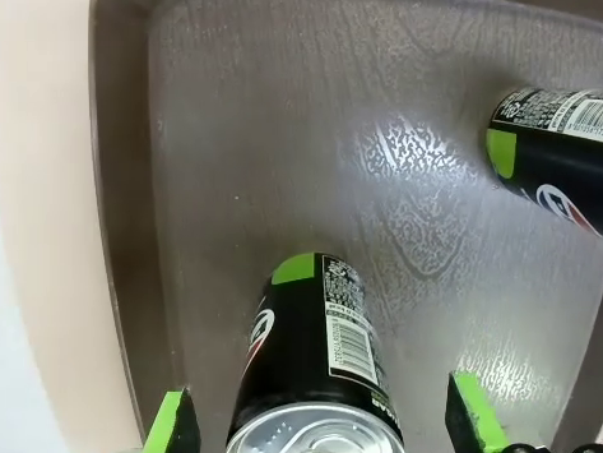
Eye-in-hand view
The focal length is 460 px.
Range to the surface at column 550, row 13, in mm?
The camera is 185mm from the surface at column 550, row 13.

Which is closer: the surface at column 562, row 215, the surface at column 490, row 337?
The closer one is the surface at column 562, row 215.

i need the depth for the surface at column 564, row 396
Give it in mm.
It's about 253mm away.

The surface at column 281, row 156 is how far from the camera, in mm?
Its depth is about 209mm.

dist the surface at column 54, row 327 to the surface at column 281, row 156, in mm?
approx 166mm

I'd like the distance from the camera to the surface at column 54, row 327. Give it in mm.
Approximately 240mm.

